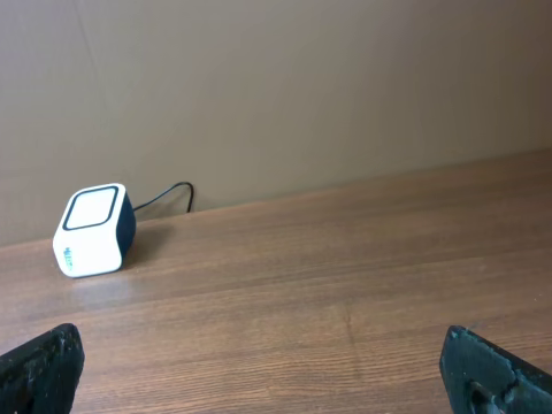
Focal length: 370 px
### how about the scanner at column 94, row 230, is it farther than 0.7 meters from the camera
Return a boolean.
false

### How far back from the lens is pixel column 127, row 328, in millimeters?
About 396 millimeters.

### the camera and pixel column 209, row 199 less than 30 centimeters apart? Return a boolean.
false

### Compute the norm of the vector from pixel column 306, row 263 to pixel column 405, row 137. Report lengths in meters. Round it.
I'd say 0.30 meters.

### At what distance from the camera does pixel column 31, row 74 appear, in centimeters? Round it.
Looks like 54 centimeters.

